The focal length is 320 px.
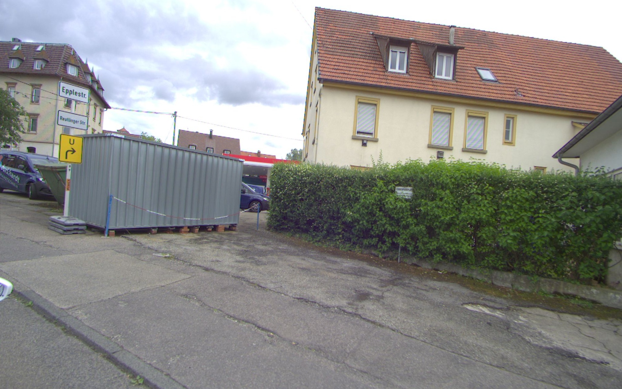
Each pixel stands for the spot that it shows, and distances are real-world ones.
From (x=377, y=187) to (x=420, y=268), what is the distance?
7.46 feet

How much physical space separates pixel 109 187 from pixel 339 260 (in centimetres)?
545

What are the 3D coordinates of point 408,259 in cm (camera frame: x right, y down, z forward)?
(251, 140, 832)

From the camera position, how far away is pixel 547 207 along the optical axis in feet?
21.8

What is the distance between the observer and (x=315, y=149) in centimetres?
1447

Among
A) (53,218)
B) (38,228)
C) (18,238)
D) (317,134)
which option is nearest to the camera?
(18,238)

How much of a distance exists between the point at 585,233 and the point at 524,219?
1.04m

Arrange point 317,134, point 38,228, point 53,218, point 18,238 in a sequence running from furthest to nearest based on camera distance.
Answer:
point 317,134 → point 53,218 → point 38,228 → point 18,238

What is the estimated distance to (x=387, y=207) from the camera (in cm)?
839

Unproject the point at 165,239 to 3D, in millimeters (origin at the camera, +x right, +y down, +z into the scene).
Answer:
(-3555, 834, 7740)

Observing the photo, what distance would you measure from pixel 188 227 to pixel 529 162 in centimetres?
1547

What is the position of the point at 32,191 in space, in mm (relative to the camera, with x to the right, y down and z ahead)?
(-10756, -444, 12285)

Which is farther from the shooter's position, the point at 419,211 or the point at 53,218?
the point at 53,218

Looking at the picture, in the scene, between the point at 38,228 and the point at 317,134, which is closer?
the point at 38,228

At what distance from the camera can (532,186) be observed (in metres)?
7.10

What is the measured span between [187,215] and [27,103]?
41815 mm

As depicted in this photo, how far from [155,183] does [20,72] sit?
42767mm

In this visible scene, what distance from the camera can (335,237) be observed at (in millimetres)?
9737

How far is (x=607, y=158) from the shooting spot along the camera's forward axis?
857 centimetres

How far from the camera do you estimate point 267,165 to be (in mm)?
38505

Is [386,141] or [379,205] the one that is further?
[386,141]

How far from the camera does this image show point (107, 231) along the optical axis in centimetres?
696

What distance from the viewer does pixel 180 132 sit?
66436 mm
